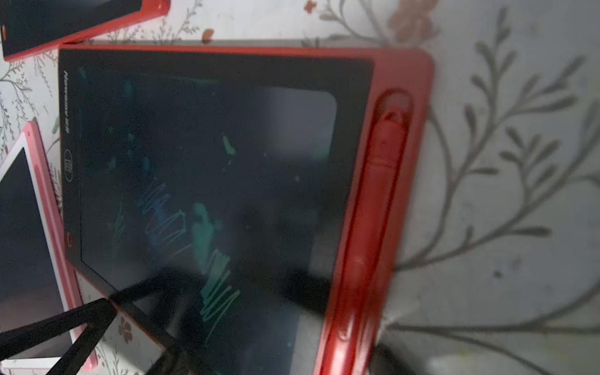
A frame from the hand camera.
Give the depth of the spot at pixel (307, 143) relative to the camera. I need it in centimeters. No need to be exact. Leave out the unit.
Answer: 9
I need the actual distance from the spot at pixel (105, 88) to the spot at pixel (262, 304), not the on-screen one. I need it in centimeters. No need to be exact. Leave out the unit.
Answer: 13
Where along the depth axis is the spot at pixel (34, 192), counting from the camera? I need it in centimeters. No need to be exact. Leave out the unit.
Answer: 22
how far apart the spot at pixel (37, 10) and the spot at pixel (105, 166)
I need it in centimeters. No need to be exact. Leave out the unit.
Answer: 12
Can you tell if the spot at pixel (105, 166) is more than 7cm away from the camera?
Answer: yes
